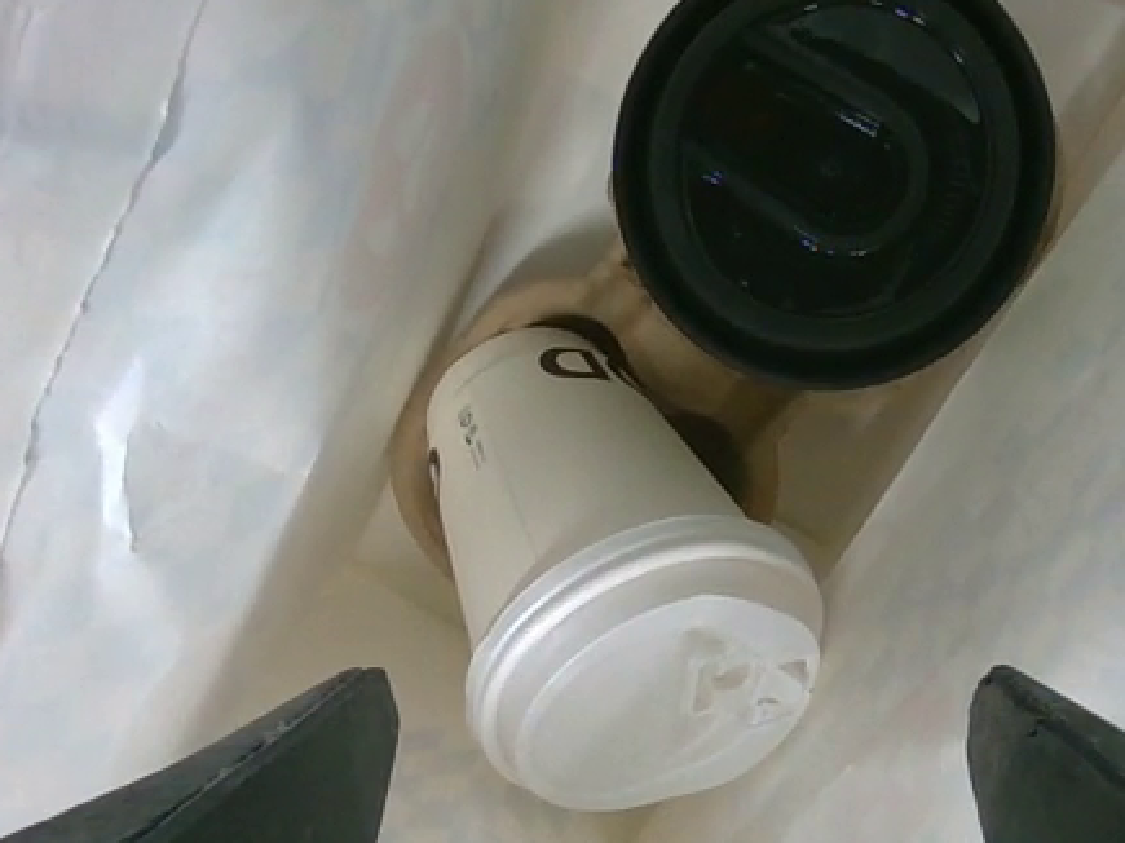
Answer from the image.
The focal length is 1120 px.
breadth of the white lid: 86mm.
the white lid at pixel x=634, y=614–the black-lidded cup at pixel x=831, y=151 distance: 103mm.
